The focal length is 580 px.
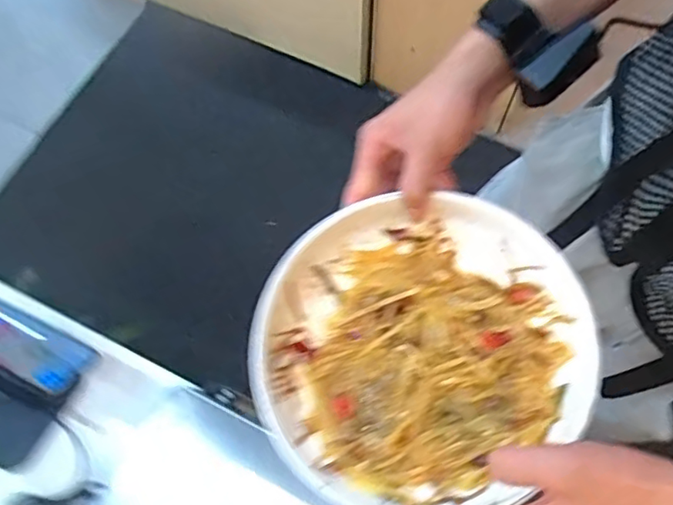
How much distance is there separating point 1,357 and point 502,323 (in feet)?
1.745

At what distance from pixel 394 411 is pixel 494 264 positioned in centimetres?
14.7

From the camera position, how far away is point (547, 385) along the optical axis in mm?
438

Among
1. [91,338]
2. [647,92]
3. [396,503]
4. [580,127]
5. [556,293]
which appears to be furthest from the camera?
[91,338]

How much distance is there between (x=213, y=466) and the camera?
72.3 centimetres

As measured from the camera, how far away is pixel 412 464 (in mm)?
427

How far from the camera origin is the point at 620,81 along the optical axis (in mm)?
531

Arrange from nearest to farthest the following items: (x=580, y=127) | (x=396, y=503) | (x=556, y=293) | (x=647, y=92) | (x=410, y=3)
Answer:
(x=396, y=503) → (x=556, y=293) → (x=647, y=92) → (x=580, y=127) → (x=410, y=3)

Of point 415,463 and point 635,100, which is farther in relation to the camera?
point 635,100

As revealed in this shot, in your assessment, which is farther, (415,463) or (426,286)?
(426,286)

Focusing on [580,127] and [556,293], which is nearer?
[556,293]

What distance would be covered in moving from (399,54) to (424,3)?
0.507 feet

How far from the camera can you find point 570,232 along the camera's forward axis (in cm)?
59.6

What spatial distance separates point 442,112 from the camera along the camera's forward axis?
0.453 m

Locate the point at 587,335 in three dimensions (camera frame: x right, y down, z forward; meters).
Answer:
(0.185, 0.061, 0.418)

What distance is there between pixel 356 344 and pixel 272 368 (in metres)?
0.070

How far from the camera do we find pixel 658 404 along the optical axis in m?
0.580

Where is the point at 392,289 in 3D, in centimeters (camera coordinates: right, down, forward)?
(4.8, 3.1, 48.8)

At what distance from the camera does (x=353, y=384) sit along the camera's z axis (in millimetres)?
461

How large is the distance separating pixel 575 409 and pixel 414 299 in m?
0.148

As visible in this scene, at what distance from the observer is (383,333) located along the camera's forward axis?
46.8 cm

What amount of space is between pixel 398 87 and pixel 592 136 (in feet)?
4.484

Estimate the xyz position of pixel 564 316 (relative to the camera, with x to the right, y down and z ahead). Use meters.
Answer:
(0.179, 0.050, 0.446)
